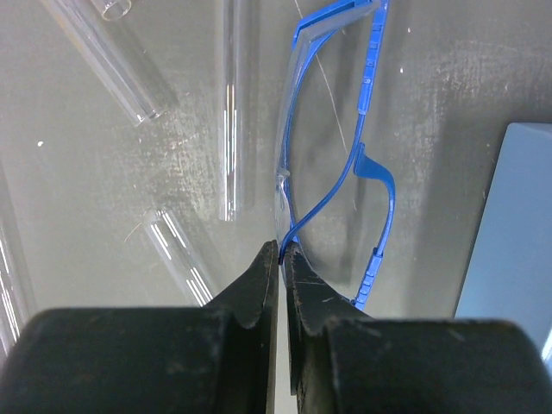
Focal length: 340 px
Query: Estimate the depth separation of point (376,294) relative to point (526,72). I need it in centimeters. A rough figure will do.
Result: It's 5 cm deeper.
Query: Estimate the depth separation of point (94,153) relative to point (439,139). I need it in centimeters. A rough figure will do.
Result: It's 3 cm deeper.
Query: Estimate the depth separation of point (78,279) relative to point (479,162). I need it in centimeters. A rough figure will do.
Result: It's 7 cm deeper.
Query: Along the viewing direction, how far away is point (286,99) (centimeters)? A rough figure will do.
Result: Approximately 16 cm.
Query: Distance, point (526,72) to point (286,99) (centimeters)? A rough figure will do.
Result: About 11 cm apart.
